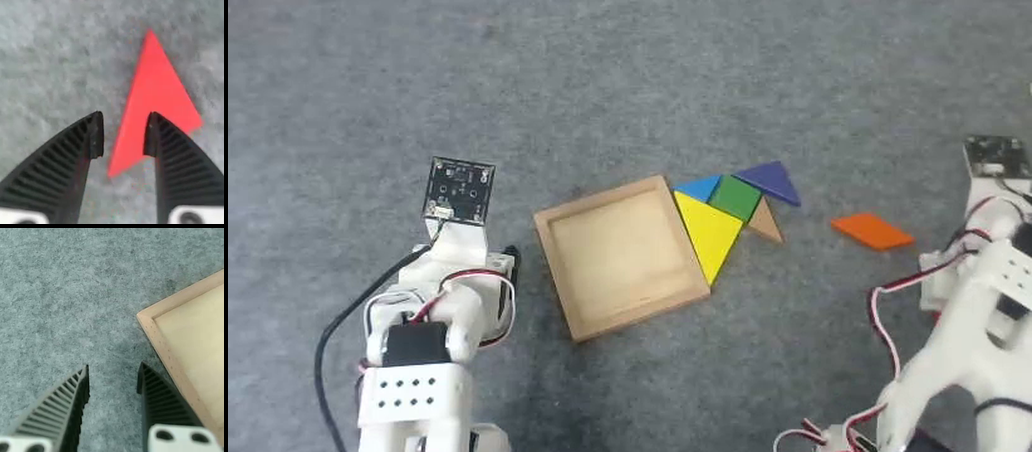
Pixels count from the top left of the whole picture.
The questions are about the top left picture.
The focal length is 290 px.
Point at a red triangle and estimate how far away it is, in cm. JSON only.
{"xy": [156, 87], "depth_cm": 17.6}
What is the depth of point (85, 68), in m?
0.173
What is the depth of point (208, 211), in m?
0.074
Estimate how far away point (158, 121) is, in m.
0.124
